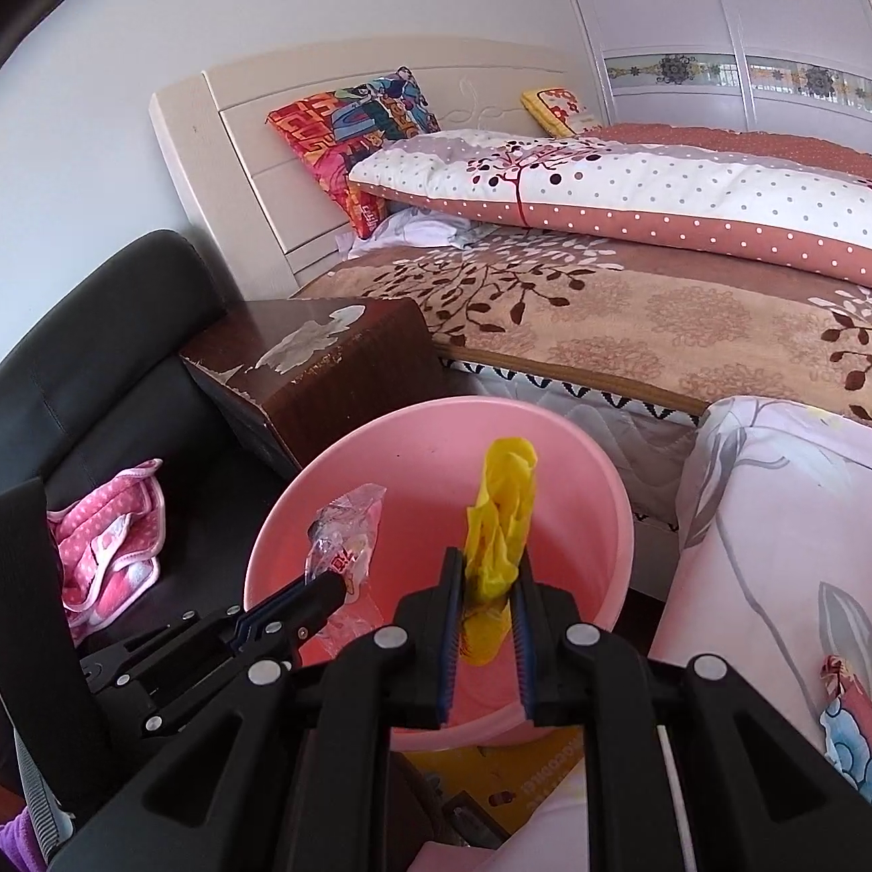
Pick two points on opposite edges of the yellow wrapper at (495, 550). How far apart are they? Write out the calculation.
Real size ≈ 1.5 cm
Edge pixels: (465, 546), (521, 555)
Apparent size = sqrt((521 - 465)^2 + (555 - 546)^2) = 57 px
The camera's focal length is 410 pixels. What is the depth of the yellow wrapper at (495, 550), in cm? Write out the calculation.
Depth = focal length * real size / apparent size = 410 * 1.5 / 57 = 10.8 cm
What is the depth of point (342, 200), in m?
0.696
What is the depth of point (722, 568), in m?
0.180
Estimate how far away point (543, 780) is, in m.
0.274
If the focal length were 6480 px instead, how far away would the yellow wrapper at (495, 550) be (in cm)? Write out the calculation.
Depth = focal length * real size / apparent size = 6480 * 1.5 / 57 = 170.5 cm
